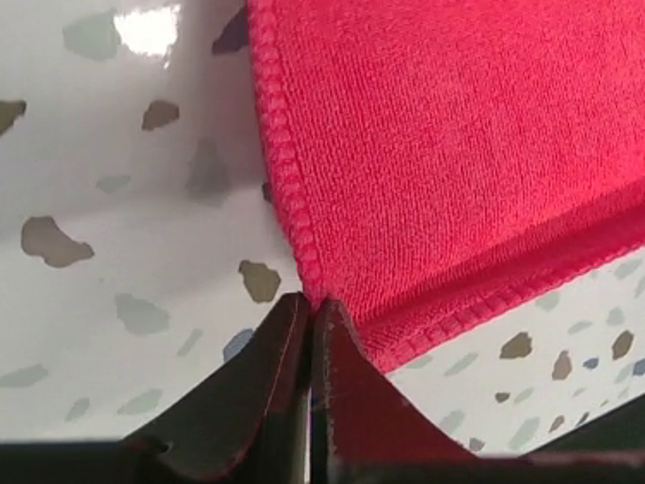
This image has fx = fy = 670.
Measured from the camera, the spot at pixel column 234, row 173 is 18.9 centimetres away.
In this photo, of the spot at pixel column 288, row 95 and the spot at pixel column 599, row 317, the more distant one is the spot at pixel column 599, row 317.
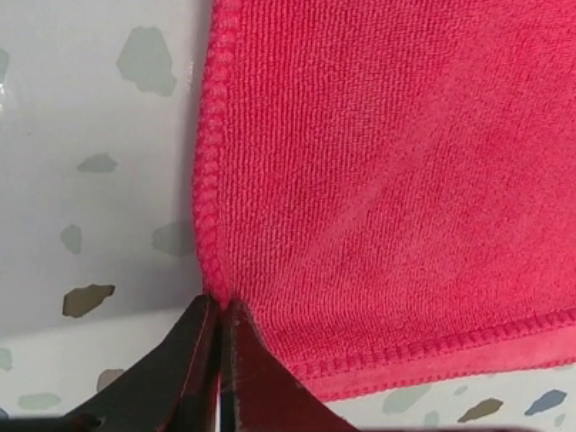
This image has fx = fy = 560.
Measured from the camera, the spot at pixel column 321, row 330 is 17.5 centimetres away.
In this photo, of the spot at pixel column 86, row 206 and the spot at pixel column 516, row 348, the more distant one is the spot at pixel column 516, row 348.
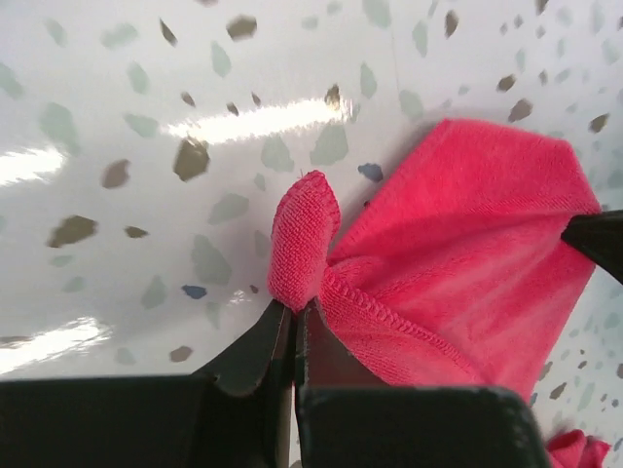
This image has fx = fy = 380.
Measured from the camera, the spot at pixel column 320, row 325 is 10.7 centimetres away.
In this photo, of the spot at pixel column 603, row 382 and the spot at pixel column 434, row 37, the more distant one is the spot at pixel column 603, row 382.
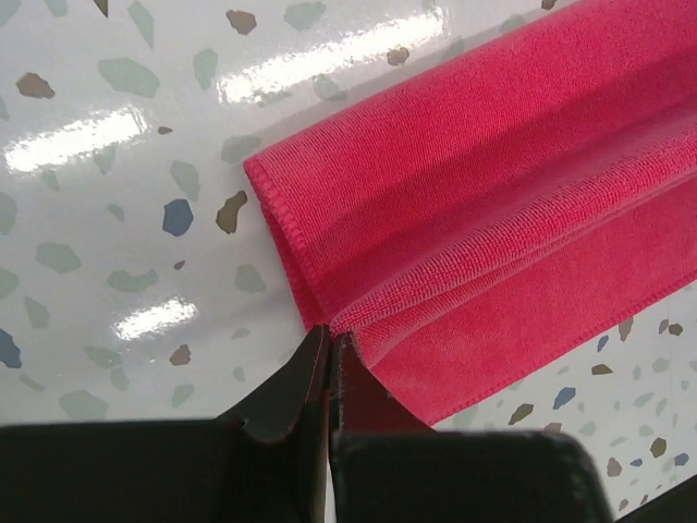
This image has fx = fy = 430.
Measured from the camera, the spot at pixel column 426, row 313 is 17.0 centimetres away.
